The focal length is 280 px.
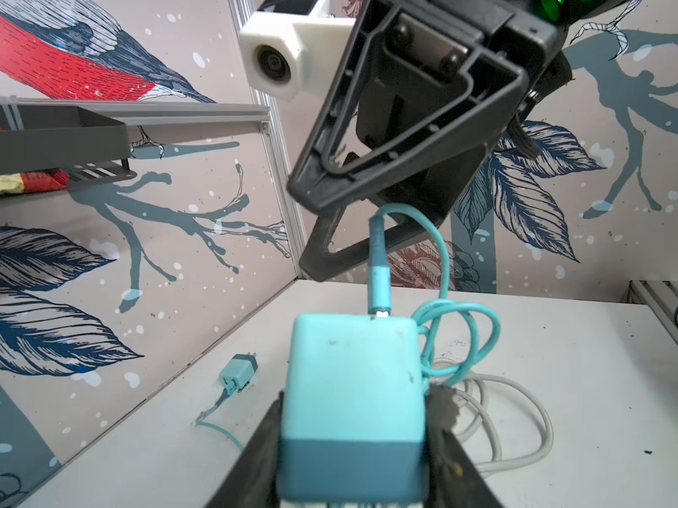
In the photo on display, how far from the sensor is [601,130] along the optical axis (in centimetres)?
43.8

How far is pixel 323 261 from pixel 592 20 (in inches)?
22.07

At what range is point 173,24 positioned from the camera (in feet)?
1.774

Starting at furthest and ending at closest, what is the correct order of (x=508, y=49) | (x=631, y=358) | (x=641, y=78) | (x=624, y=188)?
(x=624, y=188)
(x=641, y=78)
(x=631, y=358)
(x=508, y=49)

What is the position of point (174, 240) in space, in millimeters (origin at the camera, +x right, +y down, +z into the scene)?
(-316, -25, 563)

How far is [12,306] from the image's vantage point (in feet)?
1.283

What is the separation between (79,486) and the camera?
1.188ft

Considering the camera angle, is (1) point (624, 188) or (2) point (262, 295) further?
(2) point (262, 295)

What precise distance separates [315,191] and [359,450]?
6.8 cm

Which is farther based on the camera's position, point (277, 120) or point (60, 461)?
point (277, 120)

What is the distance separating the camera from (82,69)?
1.440 feet

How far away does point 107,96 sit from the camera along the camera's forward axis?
0.467 m

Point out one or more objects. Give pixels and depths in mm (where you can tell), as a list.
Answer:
- teal cable [444, 259]
- teal adapter [352, 365]: 83 mm

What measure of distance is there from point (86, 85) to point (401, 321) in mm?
595

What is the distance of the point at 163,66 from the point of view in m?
0.531

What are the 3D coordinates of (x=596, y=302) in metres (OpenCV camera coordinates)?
(0.432, 0.076, 0.463)

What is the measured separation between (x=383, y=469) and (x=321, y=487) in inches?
0.64

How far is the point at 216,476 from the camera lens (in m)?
0.336
